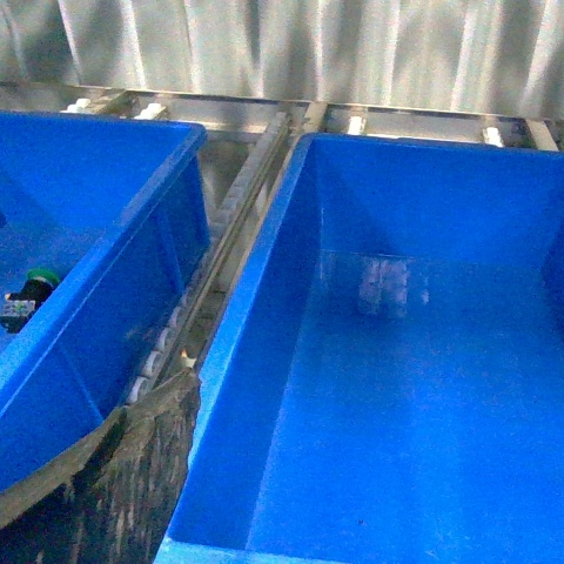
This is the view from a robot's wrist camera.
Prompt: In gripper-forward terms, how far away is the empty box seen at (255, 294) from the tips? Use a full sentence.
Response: Measured along the approach axis, the fingertips are short of the empty box seen at (255, 294) by 25.0 cm.

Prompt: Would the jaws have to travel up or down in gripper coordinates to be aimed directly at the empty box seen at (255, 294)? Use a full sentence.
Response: In the tool frame, the vertical direction toward the empty box seen at (255, 294) is down.

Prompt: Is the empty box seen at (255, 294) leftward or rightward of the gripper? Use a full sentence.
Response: For alignment with the empty box seen at (255, 294), the direction of travel is left.

